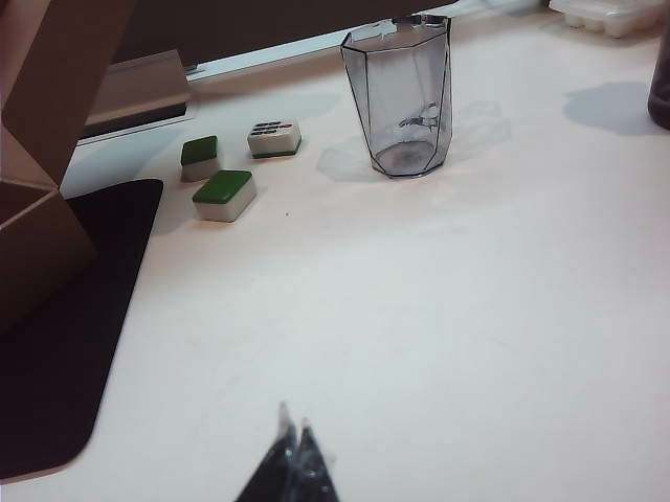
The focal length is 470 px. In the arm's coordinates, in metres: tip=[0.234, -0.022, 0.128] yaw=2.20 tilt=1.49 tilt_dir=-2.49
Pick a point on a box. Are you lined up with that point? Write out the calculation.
Box: pixel (42, 157)
Going straight down, the gripper lands: below the picture
Error right in the picture ≈ -0.201 m
Error up in the picture ≈ 0.232 m
Picture right, in the arm's axes = (cos(yaw), sin(yaw)) = (cos(2.20), sin(2.20)) = (-0.589, 0.808)
Picture up, in the arm's axes = (-sin(yaw), cos(yaw)) = (-0.808, -0.589)
Move = error right · picture right + error up · picture up = -0.201 · (-0.589, 0.808) + 0.232 · (-0.808, -0.589) = (-0.069, -0.299) m
New position = tip + move = (0.234, -0.022) + (-0.069, -0.299) = (0.165, -0.321) m
Length of the move = √((-0.069)² + (-0.299)²) = 0.307 m
Lined up (within 0.02 m)? 0.307 ≥ 0.02, so no
